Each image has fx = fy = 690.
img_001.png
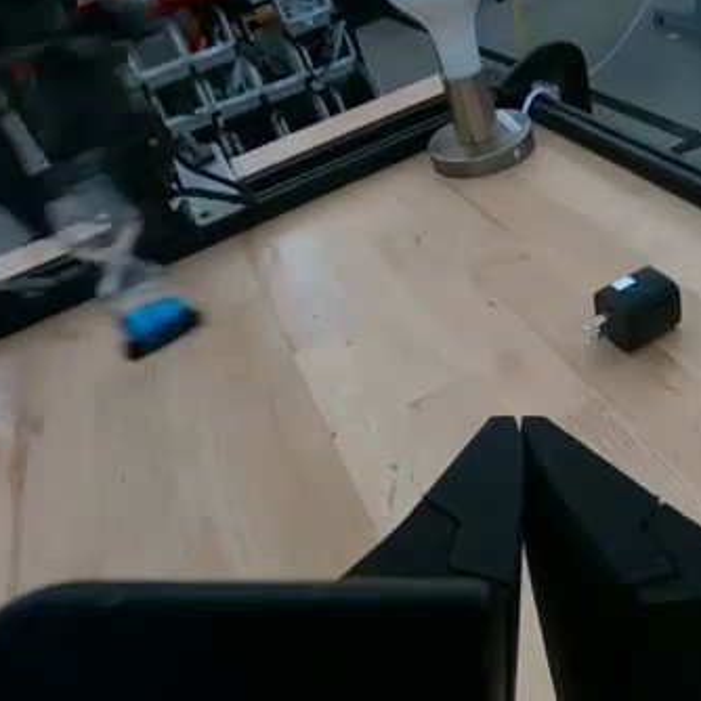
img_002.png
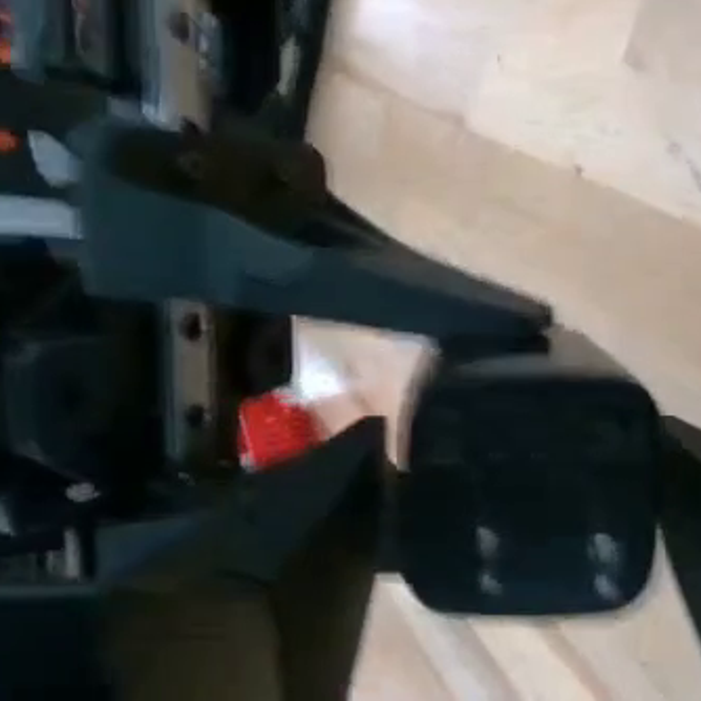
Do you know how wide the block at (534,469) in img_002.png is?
3.4 cm or so.

